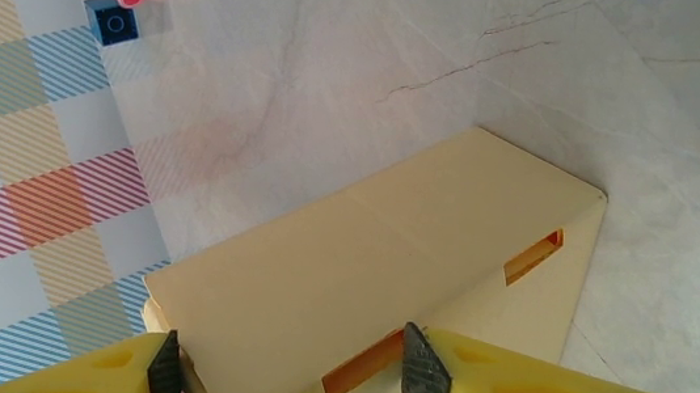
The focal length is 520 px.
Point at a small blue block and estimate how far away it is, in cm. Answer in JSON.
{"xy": [112, 22], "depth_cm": 43.4}
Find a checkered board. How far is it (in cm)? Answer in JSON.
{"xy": [16, 232], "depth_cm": 66.7}
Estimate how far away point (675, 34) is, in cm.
9.7
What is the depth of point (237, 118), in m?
0.31
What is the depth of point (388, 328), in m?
0.09
